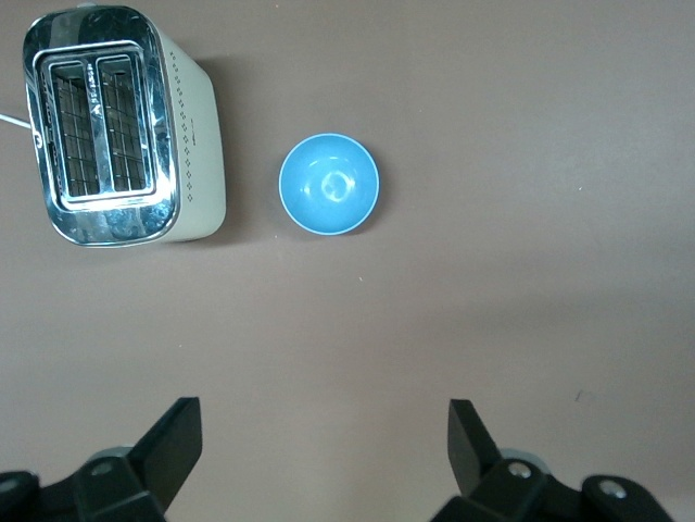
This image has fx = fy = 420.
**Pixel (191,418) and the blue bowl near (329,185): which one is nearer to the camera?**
pixel (191,418)

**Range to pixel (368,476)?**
roughly 649 millimeters

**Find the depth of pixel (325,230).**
roughly 585 millimeters

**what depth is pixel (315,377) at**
roughly 639 millimeters

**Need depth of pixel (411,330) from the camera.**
roughly 626 millimeters

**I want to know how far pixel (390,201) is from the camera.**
roughly 613 millimeters

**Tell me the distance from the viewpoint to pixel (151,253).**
roughly 632 millimeters

